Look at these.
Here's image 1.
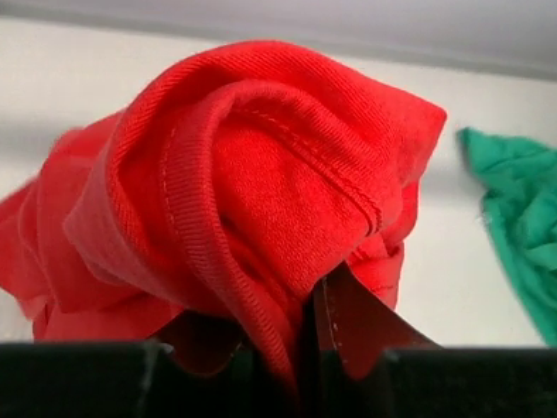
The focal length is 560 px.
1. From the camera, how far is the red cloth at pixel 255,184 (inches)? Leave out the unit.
4.1
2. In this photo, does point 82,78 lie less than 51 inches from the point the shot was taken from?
yes
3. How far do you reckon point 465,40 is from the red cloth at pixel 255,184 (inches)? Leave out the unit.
28.4
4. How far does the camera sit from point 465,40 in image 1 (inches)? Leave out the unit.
29.0
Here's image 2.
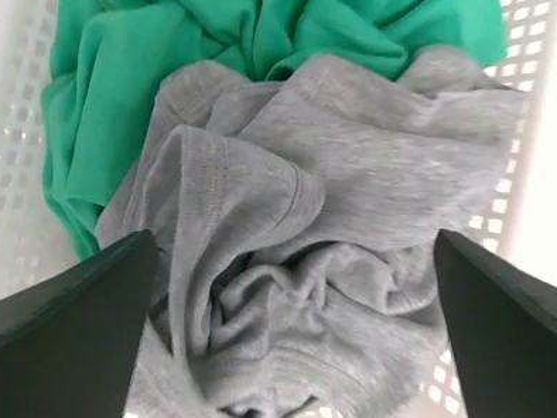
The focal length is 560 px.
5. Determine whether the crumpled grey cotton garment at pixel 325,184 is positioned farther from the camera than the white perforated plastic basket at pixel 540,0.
no
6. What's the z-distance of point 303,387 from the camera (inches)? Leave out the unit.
9.2
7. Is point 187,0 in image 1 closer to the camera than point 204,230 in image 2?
no
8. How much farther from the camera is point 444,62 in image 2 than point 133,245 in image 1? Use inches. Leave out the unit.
4.8
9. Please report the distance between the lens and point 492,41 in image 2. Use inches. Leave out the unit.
10.5
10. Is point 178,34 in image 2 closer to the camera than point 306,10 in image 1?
yes
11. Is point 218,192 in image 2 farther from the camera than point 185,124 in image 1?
yes
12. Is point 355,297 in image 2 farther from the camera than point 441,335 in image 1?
no
